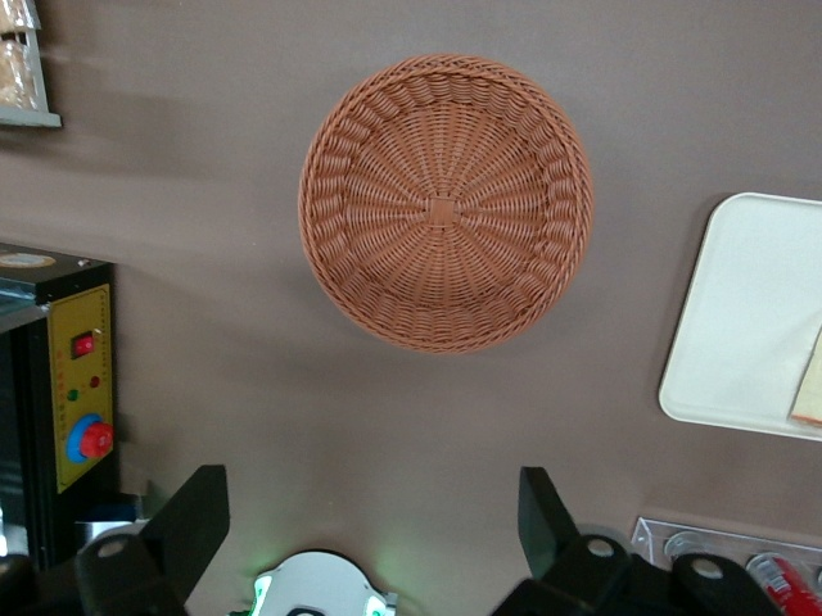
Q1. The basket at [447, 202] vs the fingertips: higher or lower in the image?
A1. Higher.

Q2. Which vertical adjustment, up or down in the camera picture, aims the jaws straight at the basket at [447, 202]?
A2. Up.

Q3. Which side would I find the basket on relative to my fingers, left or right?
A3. Right.

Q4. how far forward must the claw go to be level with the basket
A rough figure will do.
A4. 40 cm.

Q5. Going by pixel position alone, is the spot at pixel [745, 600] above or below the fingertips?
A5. Below.

